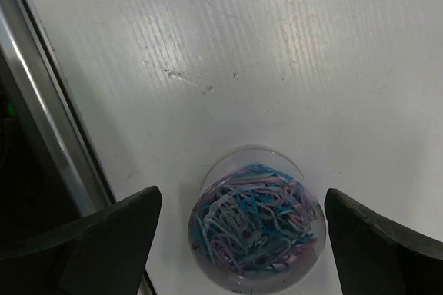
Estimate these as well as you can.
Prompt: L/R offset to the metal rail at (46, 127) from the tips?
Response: 106 millimeters left

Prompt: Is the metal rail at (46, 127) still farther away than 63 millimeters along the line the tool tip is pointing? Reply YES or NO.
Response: NO

